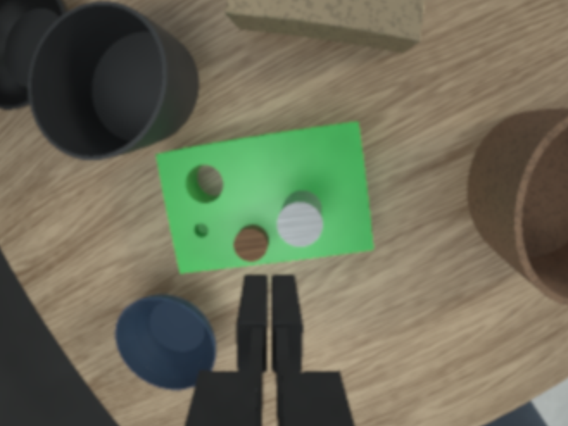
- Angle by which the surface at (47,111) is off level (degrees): 89°
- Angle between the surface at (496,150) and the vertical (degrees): 1°
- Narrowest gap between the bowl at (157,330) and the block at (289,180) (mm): 19 mm
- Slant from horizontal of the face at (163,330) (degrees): 1°
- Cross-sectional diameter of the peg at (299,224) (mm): 26 mm
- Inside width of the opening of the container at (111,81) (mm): 91 mm
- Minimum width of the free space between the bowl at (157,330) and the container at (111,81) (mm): 105 mm
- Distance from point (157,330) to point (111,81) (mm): 205 mm
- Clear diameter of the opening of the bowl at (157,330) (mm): 80 mm
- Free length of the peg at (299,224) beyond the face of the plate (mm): 42 mm
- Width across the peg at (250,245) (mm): 23 mm
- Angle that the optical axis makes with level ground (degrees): 77°
